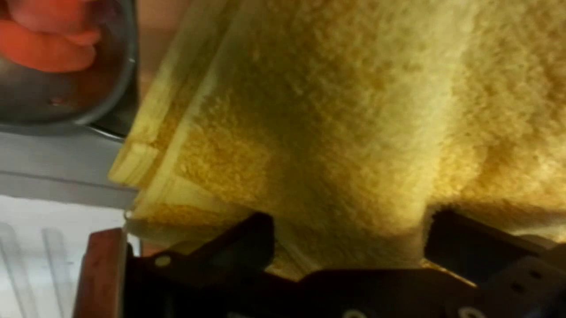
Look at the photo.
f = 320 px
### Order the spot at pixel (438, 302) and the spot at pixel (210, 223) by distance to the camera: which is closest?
The spot at pixel (438, 302).

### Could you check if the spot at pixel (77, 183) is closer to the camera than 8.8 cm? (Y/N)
N.

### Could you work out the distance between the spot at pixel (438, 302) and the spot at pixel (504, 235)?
4.8 cm.

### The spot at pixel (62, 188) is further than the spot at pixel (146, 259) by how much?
3.6 cm.

